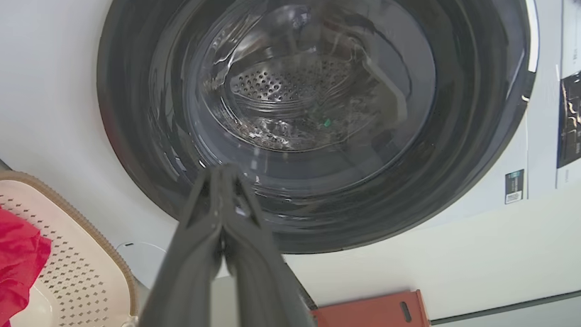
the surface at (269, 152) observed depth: 52.1 cm.
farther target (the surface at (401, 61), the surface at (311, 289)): The surface at (311, 289).
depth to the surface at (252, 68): 43.6 cm.
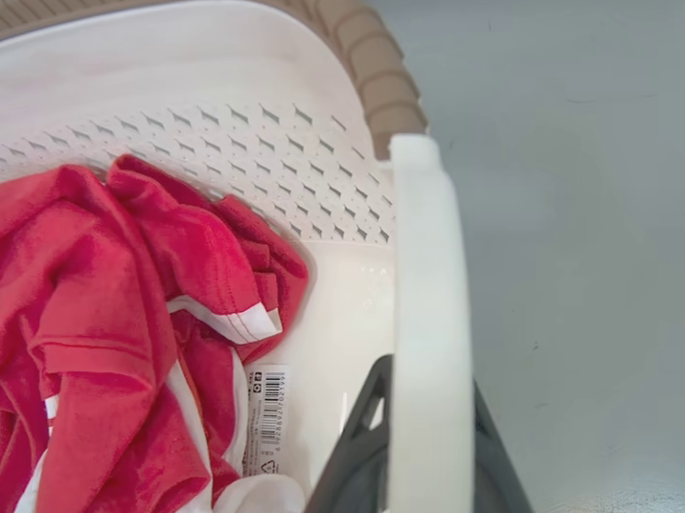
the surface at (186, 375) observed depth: 19.9 cm.
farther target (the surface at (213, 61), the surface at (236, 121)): The surface at (236, 121).
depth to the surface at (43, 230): 19.0 cm.
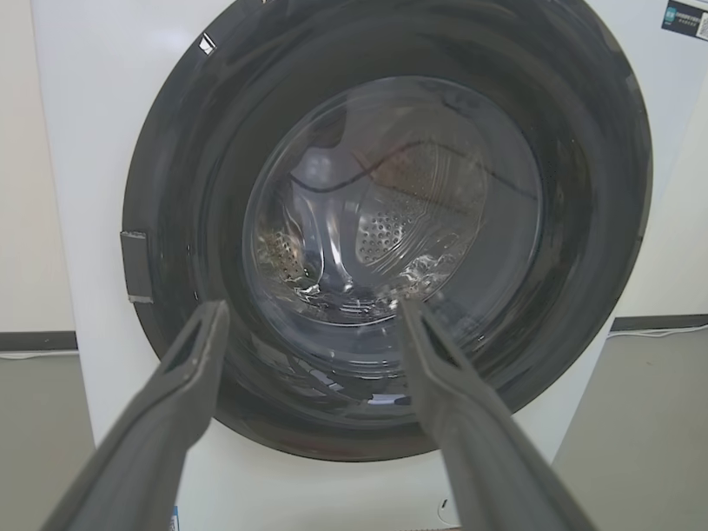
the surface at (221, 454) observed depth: 48.7 cm.
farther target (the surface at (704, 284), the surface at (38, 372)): The surface at (704, 284).
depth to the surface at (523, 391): 50.5 cm.
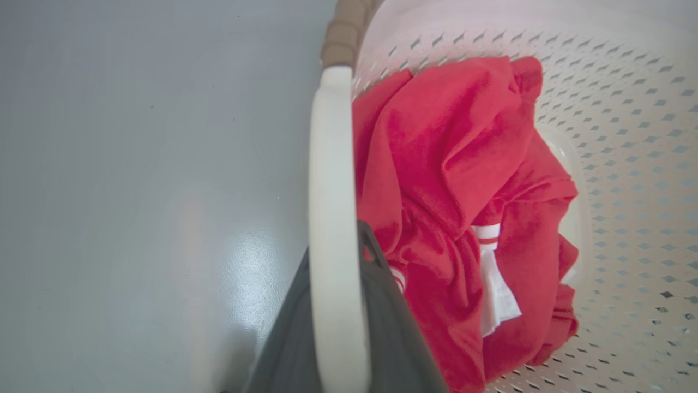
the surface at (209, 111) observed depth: 20.8 cm.
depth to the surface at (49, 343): 17.8 cm.
